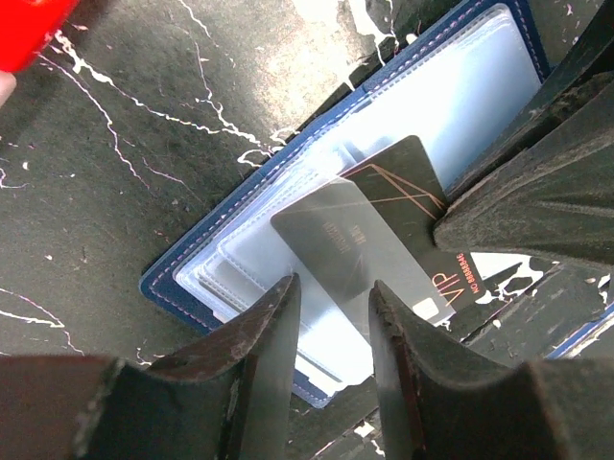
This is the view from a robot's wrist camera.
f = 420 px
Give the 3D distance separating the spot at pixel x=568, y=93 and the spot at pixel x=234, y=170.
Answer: about 0.100 m
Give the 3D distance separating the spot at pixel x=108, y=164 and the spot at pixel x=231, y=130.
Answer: about 0.037 m
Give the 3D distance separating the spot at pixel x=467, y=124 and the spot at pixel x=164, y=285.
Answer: about 0.125 m
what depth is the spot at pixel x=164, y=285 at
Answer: about 0.149 m
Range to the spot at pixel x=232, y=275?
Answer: about 0.154 m
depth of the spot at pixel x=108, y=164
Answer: about 0.127 m
